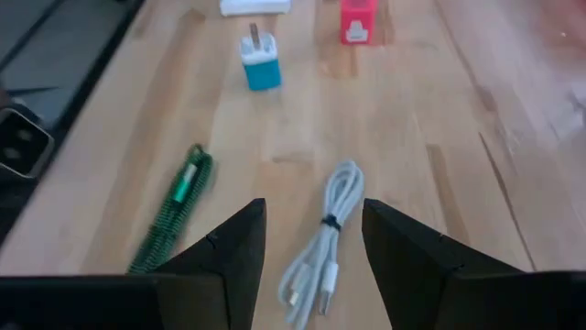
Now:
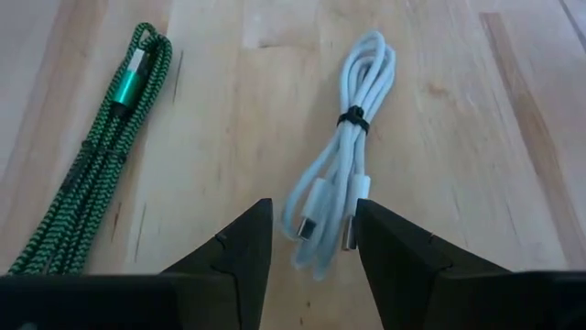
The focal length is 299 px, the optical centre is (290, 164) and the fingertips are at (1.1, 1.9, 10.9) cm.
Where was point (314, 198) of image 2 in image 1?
[300, 277]
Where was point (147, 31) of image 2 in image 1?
[198, 150]
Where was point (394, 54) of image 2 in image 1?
[362, 175]
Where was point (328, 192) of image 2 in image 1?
[309, 274]
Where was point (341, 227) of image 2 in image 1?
[316, 298]
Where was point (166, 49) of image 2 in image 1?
[209, 163]
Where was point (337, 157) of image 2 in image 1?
[317, 249]
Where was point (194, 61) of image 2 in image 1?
[226, 170]
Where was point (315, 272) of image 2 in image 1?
[297, 328]
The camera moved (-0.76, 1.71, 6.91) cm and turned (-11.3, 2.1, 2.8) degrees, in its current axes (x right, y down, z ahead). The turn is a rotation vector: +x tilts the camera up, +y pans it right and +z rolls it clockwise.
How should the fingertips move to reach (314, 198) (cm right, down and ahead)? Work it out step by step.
Match in image 1: (300, 277)
Lens distortion: small
Without the rotation = (300, 277) rotated by (11.3, -2.1, -2.8) degrees = (293, 213)
Shift in x = 293 - 314 = -21 px
Pixels from centre = 293 - 290 = 3 px
Depth = (focal length × move right - pixels from centre × move ahead) / shift = (299 × (-0.76) - 3 × 6.91) / (-21) = (-227.24 - 20.73) / (-21) = -247.97 / (-21) = 11.8 cm
Right of the camera = (x - centre x) × depth / focal length = (314 - 290) × 11.8 / 299 = 0.9 cm
Down from the camera = (y - centre y) × depth / focal length = (198 - 164) × 11.8 / 299 = 1.3 cm
Offset = (right, down, depth) - fingertips = (0.9, 1.3, 11.8) - (1.1, 1.9, 10.9) = (-0.2, -0.6, 0.9) cm
If I closed now, would that point be between the fingertips? maybe
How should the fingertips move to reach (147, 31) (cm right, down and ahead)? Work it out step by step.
Match in image 1: (198, 150)
Lens distortion: small
Without the rotation = (198, 150) rotated by (11.3, -2.1, -2.8) degrees = (181, 94)
Shift in y = 94 - 31 = 63 px
Pixels from centre = 94 - 164 = -70 px
Depth = (focal length × move down - pixels from centre × move ahead) / shift = (299 × 1.71 - (-70) × 6.91) / 63 = (511.29 - (-483.7)) / 63 = 994.99 / 63 = 15.8 cm
Right of the camera = (x - centre x) × depth / focal length = (147 - 290) × 15.8 / 299 = -7.6 cm
Down from the camera = (y - centre y) × depth / focal length = (31 - 164) × 15.8 / 299 = -7.0 cm
Offset = (right, down, depth) - fingertips = (-7.6, -7.0, 15.8) - (1.1, 1.9, 10.9) = (-8.7, -8.9, 4.9) cm
If I closed now, would that point be between the fingertips? no
